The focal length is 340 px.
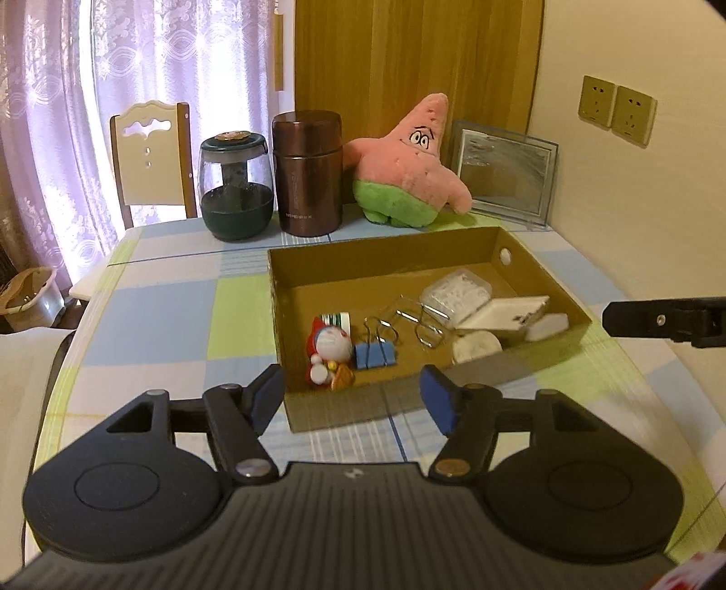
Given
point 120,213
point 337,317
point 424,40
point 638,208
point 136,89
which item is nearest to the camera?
point 337,317

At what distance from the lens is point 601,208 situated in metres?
0.482

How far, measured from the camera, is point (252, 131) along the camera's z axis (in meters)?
1.232

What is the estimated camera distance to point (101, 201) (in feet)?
3.823

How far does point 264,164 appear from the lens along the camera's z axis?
48.8 cm

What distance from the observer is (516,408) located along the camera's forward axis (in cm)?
8.5

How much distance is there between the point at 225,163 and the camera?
44.9 cm

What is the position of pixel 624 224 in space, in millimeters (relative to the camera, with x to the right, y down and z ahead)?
(463, -110, 437)

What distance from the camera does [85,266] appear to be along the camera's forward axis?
133.4 cm

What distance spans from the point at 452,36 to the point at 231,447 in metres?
0.672

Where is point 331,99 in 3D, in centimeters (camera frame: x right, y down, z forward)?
(-3.8, -32.1, 51.2)

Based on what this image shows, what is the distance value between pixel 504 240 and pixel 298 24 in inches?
18.54

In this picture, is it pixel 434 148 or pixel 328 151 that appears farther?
pixel 434 148

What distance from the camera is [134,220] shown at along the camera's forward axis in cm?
118.7

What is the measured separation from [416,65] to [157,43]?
1087mm

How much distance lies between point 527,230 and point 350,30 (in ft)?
1.617

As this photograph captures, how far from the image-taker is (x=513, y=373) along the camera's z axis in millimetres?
318

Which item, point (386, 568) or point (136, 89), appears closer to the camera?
point (386, 568)

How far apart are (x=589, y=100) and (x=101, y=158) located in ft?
5.360

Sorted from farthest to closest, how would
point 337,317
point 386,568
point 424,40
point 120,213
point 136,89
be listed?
point 120,213 > point 136,89 > point 424,40 > point 337,317 > point 386,568

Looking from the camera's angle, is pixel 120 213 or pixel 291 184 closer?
pixel 291 184

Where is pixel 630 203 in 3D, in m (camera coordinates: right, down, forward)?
(0.464, -0.144, 0.414)

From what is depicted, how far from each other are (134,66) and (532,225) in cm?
147.3
